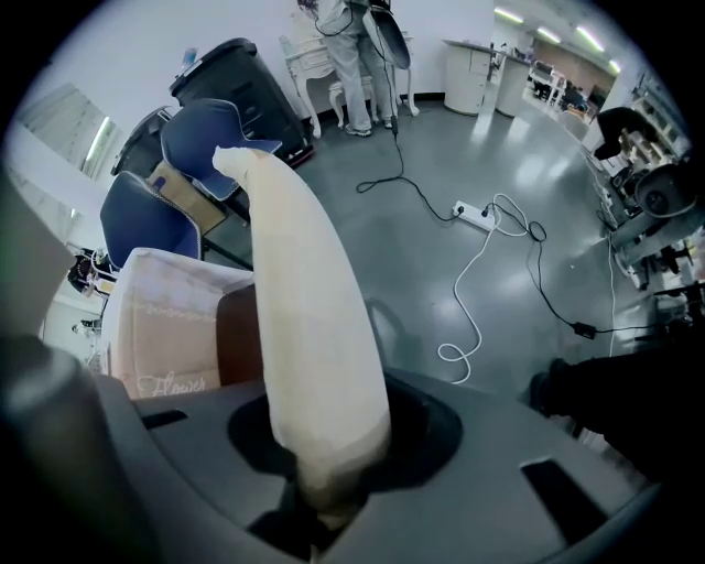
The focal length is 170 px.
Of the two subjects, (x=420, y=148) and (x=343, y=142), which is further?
(x=343, y=142)

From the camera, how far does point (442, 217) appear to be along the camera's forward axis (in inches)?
30.28

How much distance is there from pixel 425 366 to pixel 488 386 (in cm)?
30.6

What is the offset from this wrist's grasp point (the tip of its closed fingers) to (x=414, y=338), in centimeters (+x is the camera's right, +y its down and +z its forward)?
(28.0, 16.9, 53.4)

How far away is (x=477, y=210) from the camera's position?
70.8cm

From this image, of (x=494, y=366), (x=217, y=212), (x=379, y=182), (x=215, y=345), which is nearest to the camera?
(x=215, y=345)

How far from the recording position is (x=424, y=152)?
0.934 metres

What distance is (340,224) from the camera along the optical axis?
34.41 inches

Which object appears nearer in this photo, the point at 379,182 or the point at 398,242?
the point at 398,242

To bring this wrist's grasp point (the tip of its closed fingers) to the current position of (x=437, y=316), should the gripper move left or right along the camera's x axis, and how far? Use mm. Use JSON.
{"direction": "right", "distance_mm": 383}

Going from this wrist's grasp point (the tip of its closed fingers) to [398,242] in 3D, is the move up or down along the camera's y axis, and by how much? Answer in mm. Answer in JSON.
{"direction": "up", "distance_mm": 256}

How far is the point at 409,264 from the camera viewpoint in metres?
0.734

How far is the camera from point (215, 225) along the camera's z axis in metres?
1.141

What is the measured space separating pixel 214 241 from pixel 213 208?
10.38 inches

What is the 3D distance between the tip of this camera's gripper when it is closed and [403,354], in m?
0.619

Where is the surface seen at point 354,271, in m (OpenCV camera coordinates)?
(0.027, -0.062, 0.779)

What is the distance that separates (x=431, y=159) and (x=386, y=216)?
61.4 centimetres

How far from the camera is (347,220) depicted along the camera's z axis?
2.862ft

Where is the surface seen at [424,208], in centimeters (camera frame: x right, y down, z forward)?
(41.0, -40.8, 80.3)

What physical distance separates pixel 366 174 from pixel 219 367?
3.922 feet

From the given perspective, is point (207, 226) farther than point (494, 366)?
Yes

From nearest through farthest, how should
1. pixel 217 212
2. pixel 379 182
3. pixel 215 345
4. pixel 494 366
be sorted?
pixel 215 345 → pixel 494 366 → pixel 379 182 → pixel 217 212

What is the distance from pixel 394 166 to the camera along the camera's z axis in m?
0.933

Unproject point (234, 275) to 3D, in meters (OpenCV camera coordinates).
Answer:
(-0.333, -0.026, 0.431)

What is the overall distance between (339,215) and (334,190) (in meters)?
0.222

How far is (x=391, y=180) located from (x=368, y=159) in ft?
0.936

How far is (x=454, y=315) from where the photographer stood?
0.631 m
